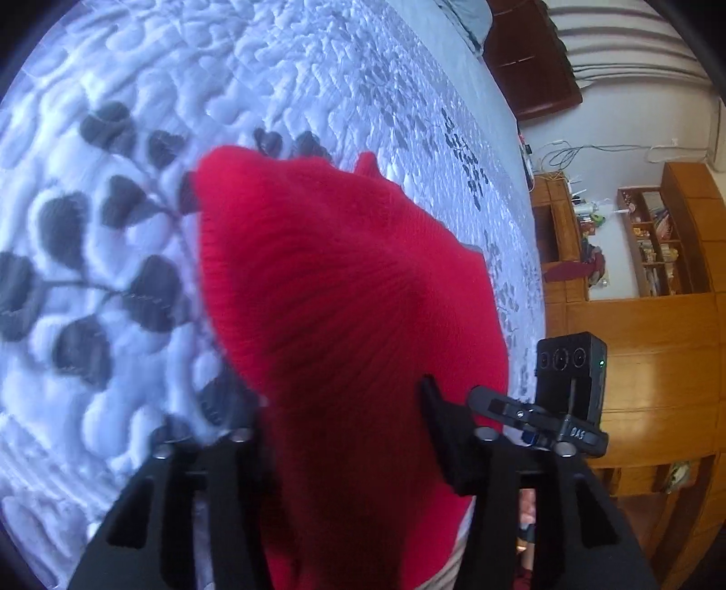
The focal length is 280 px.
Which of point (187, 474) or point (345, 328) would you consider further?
point (345, 328)

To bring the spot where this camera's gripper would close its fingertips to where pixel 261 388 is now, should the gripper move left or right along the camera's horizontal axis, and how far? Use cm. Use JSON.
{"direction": "left", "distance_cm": 3.3}

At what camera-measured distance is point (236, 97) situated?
93 millimetres

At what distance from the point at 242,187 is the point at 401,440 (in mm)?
113

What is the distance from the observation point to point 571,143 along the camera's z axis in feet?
4.748

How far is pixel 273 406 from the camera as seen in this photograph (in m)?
0.085

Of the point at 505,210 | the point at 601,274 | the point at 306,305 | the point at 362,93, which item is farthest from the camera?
the point at 601,274

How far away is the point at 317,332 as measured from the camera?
0.301 ft

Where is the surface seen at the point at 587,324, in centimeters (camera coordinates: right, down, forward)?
(151.5, 10.2, 142.6)

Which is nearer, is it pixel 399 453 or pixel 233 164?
pixel 233 164

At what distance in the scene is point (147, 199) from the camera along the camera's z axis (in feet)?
0.207

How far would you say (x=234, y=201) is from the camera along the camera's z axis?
77mm

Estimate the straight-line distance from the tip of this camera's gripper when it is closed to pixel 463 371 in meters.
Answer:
0.072

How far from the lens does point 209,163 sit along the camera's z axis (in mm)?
76

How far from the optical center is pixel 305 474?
0.081m

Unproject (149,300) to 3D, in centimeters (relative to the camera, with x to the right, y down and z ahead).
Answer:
(-6.2, -0.3, 6.4)

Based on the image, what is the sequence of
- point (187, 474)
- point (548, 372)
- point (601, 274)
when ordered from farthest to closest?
point (601, 274)
point (548, 372)
point (187, 474)

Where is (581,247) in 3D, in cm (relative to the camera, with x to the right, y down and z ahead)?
(161.7, -45.5, 155.3)

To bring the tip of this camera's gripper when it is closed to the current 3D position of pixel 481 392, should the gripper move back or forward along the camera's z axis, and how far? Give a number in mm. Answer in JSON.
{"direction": "forward", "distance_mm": 37}

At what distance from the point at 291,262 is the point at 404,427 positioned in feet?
0.261

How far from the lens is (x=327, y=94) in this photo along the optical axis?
0.144 m

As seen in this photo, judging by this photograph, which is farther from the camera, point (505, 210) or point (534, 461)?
point (505, 210)

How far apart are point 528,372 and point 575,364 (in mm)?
432

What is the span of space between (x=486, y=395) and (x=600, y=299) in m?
2.183

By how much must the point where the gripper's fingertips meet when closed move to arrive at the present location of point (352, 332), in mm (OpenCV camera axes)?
(-3, -26, -31)

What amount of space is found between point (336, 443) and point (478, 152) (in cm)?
58.6

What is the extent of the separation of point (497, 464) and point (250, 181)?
11.4 centimetres
